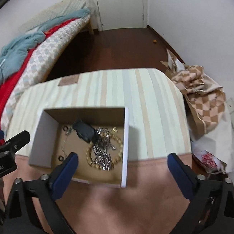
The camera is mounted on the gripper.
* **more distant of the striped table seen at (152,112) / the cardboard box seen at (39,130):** striped table
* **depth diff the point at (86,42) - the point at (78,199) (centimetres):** 129
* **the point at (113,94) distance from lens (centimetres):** 28
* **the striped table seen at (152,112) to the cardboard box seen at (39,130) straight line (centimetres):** 25
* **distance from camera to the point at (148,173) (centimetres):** 19
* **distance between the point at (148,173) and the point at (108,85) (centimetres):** 24
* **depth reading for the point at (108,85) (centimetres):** 30
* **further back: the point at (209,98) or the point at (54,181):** point at (209,98)
